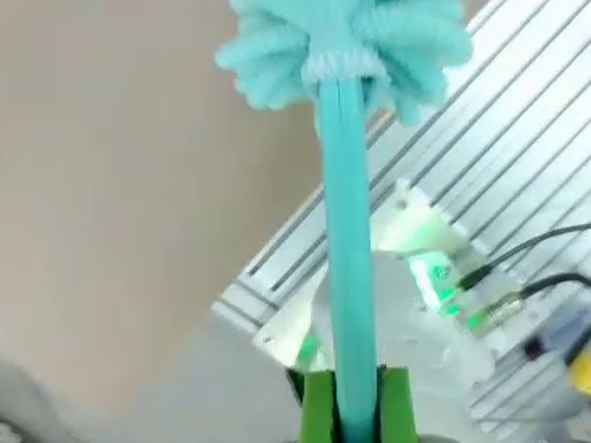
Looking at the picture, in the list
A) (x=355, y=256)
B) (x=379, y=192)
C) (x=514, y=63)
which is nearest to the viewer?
(x=355, y=256)

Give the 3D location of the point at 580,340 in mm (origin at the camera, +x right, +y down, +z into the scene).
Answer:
(341, 142, 633)

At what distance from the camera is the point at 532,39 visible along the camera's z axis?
0.50 meters

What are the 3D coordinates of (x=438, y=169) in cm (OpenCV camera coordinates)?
(13.9, -5.1, 55.7)

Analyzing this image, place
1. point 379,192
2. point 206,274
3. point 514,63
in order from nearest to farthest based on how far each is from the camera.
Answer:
point 206,274
point 514,63
point 379,192

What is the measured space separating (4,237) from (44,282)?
0.166 ft

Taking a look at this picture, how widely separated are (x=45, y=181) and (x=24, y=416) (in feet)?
5.07

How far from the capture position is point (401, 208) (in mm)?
565

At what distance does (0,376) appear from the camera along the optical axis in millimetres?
1577

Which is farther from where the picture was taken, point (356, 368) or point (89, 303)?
point (89, 303)

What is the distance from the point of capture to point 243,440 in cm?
163.0

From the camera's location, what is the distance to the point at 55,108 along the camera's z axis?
388mm

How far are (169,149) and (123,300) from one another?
0.14 meters

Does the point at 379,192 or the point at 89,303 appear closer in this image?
the point at 89,303

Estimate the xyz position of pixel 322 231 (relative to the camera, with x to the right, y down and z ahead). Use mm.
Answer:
(27, 10, 581)

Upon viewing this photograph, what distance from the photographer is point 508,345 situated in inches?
24.91

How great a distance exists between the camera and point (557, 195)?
566 millimetres

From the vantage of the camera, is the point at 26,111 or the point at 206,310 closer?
the point at 26,111

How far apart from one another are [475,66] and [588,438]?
49.6 cm

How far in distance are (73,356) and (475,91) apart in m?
0.44

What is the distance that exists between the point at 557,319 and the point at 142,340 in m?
0.46

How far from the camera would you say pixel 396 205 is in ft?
1.85

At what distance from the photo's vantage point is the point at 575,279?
57.8cm
